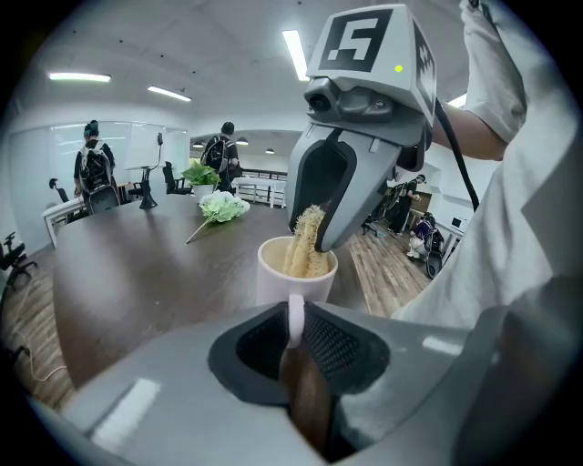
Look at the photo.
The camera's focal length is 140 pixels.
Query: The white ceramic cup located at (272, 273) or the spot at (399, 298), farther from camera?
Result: the spot at (399, 298)
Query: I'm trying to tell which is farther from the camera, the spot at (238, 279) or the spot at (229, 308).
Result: the spot at (238, 279)
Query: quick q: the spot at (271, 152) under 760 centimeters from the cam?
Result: yes
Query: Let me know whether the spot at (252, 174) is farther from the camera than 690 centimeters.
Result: no
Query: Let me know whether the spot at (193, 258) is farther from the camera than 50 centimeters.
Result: no
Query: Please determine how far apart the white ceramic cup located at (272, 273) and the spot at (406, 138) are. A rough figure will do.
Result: 14 centimeters
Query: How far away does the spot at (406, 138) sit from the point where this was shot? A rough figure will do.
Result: 6 centimeters
